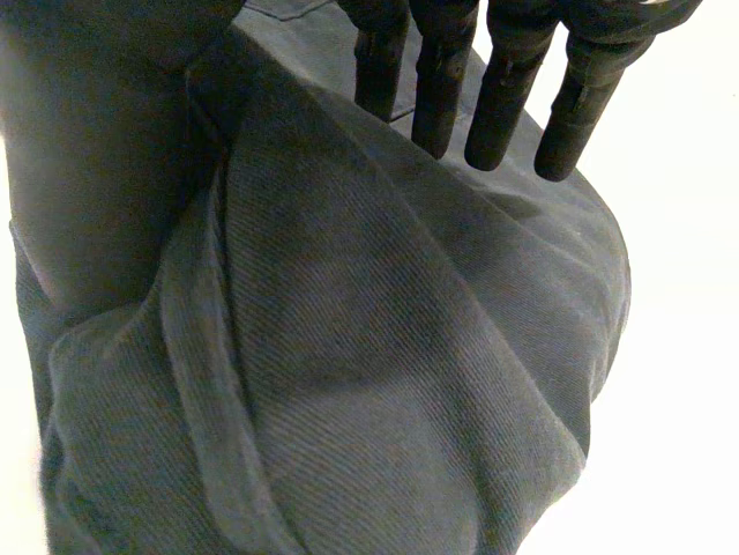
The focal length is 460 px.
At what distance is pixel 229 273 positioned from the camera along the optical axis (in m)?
0.08

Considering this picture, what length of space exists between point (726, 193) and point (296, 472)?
639mm

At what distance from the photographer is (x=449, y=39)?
11.6 cm

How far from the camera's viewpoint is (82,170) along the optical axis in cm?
7.2

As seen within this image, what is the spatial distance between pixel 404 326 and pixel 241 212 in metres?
0.04

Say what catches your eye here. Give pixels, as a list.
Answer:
- ridged dark cloth (404,347)

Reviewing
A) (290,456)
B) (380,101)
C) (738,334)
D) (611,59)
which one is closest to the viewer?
(290,456)

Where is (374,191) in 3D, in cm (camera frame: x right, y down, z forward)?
(0.2, -1.6, 9.0)

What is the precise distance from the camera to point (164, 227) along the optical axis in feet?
0.27

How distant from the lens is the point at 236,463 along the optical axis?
0.07 m

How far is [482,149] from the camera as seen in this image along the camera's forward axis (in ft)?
0.47

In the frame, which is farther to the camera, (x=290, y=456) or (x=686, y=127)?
(x=686, y=127)

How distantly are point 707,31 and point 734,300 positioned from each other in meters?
0.33

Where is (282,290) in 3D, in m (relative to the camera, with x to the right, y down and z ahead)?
(-0.014, 0.003, 0.077)

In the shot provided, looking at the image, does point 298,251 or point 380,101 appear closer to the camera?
point 298,251

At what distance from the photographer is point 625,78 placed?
0.61 meters

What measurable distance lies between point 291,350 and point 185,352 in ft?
0.06

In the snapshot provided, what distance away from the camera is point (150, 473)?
0.07m
